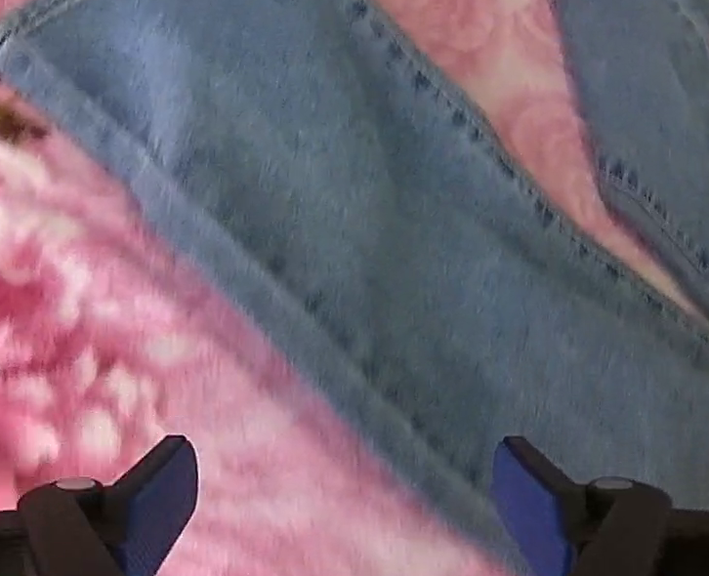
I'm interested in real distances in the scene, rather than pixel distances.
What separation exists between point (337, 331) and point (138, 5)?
0.582ft

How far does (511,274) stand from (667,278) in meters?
0.12

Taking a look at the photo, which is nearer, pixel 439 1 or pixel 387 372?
pixel 387 372

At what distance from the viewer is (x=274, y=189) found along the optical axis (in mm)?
301

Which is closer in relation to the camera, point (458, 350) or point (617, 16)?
point (458, 350)

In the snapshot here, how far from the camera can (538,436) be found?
0.995 ft

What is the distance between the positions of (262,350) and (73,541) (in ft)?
0.66

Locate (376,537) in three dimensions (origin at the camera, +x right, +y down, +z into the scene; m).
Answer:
(0.008, 0.096, 0.271)

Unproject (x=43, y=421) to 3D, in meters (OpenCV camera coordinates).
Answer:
(-0.113, 0.049, 0.247)

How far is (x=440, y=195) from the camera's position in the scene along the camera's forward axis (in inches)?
13.11

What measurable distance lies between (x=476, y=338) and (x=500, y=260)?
0.139 feet

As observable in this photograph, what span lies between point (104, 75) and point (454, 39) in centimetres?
20.5

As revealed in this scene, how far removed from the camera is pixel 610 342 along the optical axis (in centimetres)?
33.5

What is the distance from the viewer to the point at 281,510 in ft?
0.87

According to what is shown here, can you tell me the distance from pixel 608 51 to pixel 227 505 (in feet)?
1.17

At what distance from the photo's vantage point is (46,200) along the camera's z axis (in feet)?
0.89

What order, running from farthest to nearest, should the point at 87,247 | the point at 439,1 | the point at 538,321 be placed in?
the point at 439,1
the point at 538,321
the point at 87,247

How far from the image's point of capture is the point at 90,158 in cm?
28.5

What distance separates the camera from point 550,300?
0.33 metres

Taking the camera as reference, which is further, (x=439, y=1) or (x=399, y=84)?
(x=439, y=1)

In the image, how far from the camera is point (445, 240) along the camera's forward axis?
12.77 inches

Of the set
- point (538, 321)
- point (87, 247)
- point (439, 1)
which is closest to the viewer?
point (87, 247)

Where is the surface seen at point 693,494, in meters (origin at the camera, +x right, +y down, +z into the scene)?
(0.164, 0.100, 0.317)
